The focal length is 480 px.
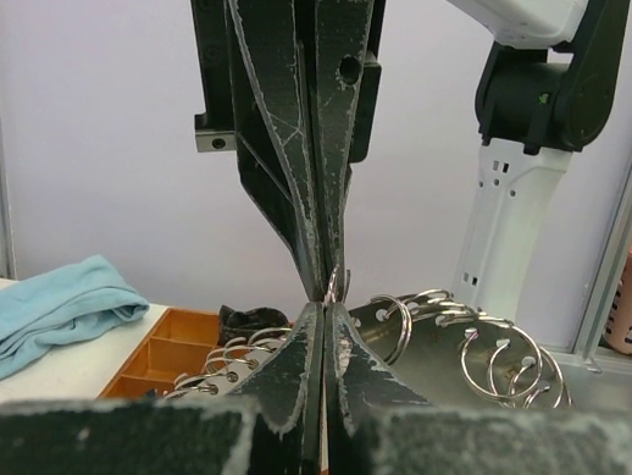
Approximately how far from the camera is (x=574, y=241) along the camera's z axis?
0.729 metres

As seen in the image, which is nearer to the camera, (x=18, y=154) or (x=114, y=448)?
(x=114, y=448)

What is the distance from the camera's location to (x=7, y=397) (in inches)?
20.90

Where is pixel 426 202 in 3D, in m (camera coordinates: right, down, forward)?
(0.175, -0.056, 0.750)

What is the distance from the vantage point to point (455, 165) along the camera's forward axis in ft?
2.391

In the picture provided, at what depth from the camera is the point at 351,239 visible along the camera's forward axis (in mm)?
782

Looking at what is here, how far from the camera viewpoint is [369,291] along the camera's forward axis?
80.3 centimetres

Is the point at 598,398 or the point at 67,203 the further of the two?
the point at 67,203

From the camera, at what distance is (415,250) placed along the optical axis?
77.4 centimetres

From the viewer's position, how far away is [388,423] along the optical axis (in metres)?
0.038

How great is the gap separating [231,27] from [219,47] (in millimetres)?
18

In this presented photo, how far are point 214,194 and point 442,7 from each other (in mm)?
445

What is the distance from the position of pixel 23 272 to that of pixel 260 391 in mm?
954

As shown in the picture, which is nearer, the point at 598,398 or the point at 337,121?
the point at 337,121

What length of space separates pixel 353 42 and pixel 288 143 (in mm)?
41

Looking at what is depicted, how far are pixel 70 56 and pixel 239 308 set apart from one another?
1.591 feet

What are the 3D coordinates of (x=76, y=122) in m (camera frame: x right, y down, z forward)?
(-0.389, -0.186, 0.787)

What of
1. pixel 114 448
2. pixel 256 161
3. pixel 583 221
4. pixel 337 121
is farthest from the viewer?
pixel 583 221

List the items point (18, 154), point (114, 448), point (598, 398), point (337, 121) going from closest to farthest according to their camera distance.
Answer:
1. point (114, 448)
2. point (337, 121)
3. point (598, 398)
4. point (18, 154)

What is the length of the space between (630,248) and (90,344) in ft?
2.632

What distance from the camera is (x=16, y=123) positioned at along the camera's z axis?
800mm

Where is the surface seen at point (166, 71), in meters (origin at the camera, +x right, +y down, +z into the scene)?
(-0.230, -0.256, 0.745)

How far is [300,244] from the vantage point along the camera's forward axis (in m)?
0.172
